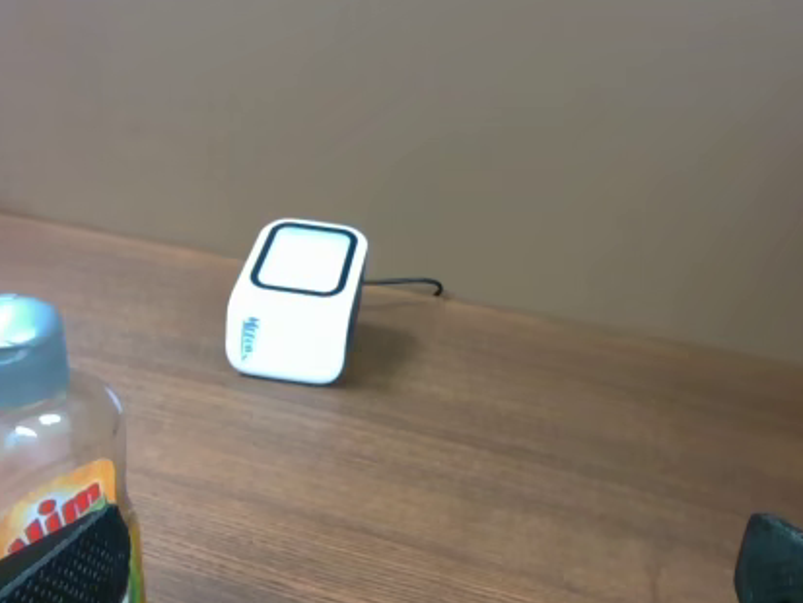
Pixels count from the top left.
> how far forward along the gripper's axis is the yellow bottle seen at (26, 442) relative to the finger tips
8.9 cm in the pointing direction.
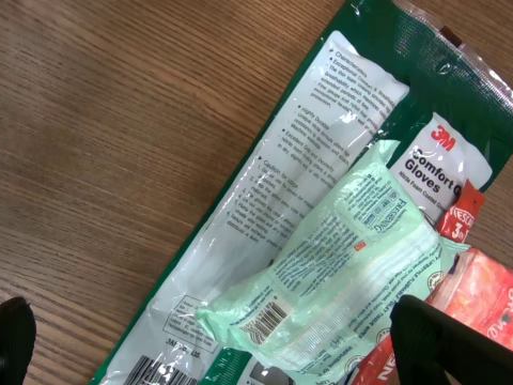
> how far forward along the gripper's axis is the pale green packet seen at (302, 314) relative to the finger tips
5.1 cm in the pointing direction.
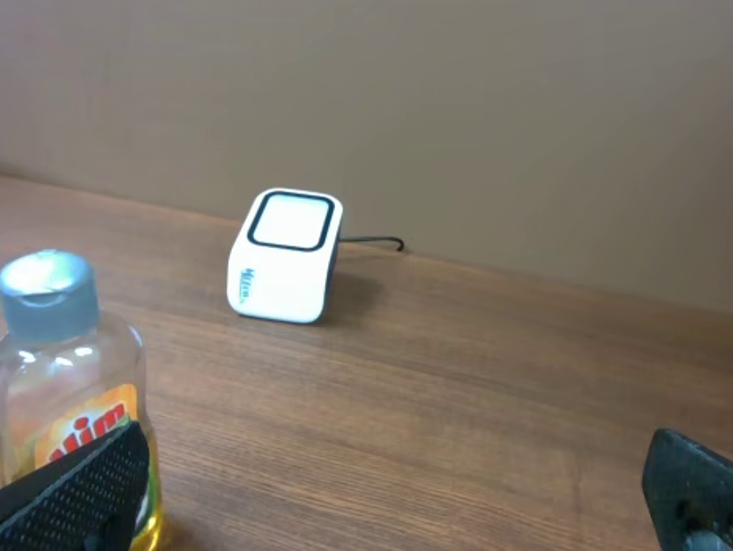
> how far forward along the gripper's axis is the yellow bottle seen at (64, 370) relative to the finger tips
8.9 cm in the pointing direction.
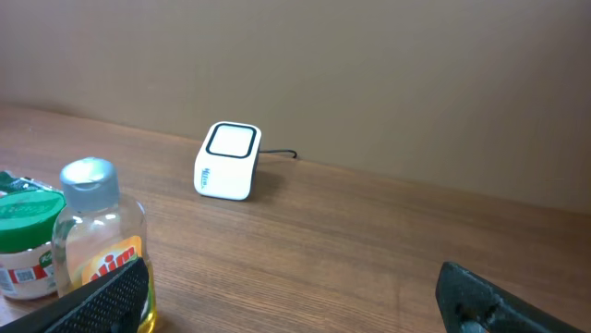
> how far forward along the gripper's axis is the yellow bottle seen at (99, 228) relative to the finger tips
8.9 cm in the pointing direction.
